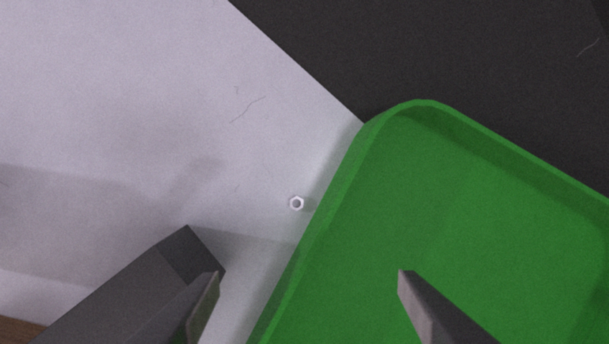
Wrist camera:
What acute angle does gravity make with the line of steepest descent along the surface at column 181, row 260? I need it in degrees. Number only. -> 0
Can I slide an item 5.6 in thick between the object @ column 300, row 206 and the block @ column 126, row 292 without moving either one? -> Nope.
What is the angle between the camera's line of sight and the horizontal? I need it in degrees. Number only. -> 85
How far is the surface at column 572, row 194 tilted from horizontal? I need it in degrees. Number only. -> 90
